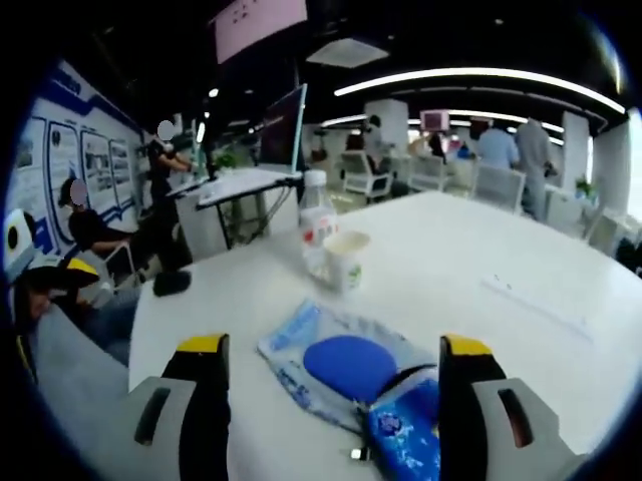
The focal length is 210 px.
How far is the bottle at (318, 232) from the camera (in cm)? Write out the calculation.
Actual size ≈ 16.5 cm
Edge pixels: (318, 170), (318, 270)
Size in the image = 270 − 170 = 100 px
Distance from the camera = focal length × actual size ÷ size in the image = 210 × 16.5 ÷ 100 = 34.6 cm
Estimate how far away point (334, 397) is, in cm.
17.2
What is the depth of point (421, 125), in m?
2.890
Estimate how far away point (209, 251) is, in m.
1.600
